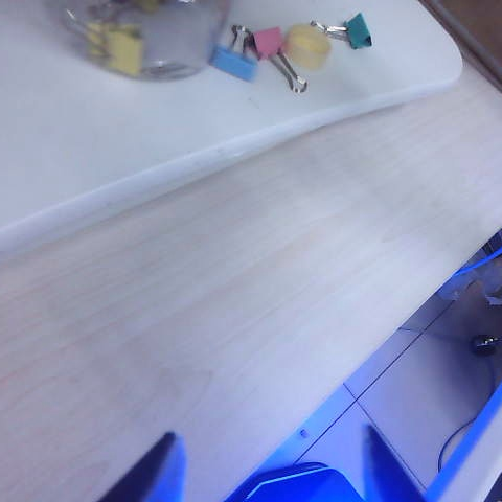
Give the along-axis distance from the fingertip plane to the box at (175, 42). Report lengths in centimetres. About 26.0 centimetres
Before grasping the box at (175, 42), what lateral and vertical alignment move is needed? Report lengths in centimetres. 8.3 centimetres to the left, 4.9 centimetres up
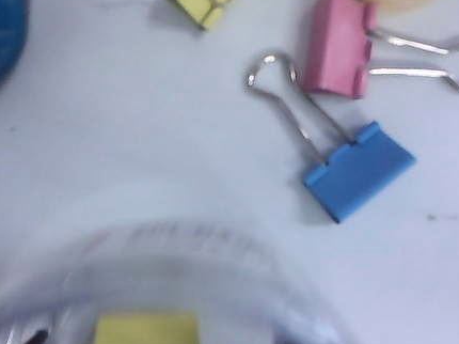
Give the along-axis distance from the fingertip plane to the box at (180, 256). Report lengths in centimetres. About 3.8 centimetres
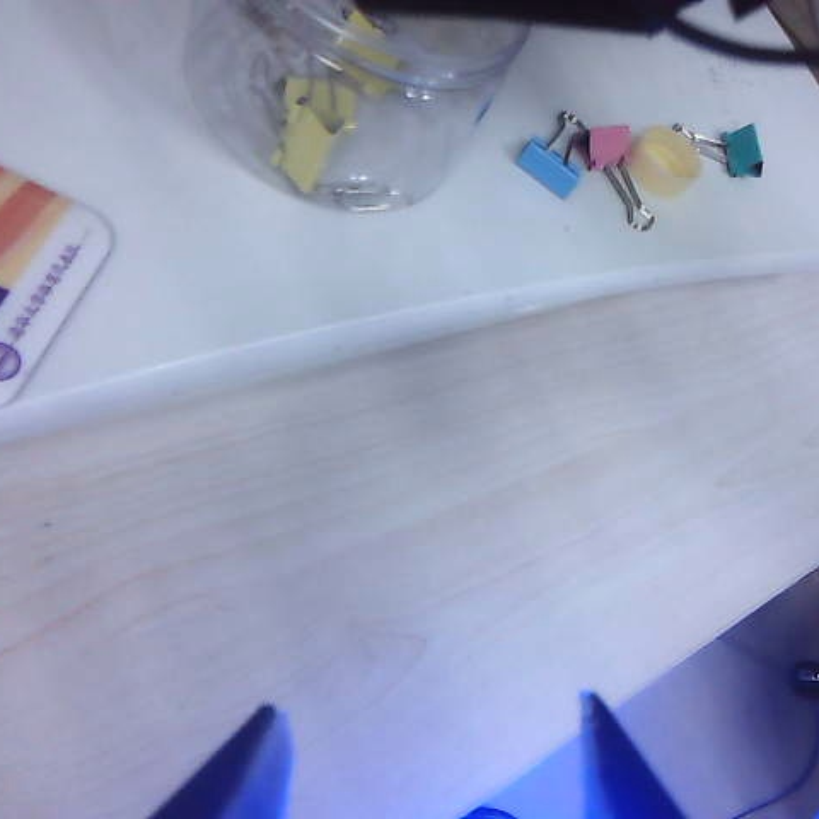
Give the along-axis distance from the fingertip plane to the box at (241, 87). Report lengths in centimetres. About 22.1 centimetres
